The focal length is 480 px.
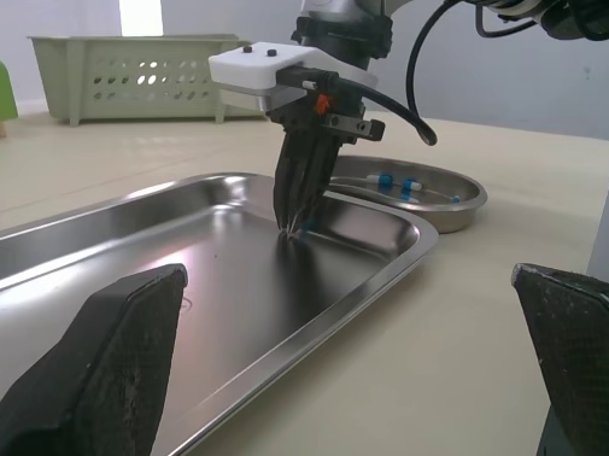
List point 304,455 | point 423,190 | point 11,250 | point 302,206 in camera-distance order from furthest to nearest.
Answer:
point 423,190 → point 302,206 → point 11,250 → point 304,455

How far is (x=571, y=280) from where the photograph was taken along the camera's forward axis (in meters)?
0.083

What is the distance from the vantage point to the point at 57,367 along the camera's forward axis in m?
0.062

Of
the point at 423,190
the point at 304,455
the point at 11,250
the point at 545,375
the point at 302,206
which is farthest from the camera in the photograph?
the point at 423,190

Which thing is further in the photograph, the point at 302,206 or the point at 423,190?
the point at 423,190

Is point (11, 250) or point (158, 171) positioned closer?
point (11, 250)

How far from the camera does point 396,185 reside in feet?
1.482

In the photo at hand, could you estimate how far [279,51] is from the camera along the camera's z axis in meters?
0.268

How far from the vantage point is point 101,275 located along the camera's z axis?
0.930ft

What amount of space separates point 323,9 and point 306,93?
7.1cm

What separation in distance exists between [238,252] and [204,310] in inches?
2.78

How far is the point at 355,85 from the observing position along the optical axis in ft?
0.940

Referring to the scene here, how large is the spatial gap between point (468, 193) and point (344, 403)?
269 mm

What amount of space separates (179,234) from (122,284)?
0.266m

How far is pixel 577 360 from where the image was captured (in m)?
0.077

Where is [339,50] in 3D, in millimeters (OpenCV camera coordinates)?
(24, -117, 311)

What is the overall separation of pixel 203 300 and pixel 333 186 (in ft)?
0.548

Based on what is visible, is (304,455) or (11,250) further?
(11,250)

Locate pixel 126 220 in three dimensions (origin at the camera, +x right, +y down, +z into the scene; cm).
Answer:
(-12.8, -0.6, 34.3)

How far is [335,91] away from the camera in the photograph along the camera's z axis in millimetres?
276

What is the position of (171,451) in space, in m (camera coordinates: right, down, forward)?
(-0.040, 0.068, 0.141)

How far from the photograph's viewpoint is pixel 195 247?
32.3 centimetres

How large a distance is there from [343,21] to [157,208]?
0.190m
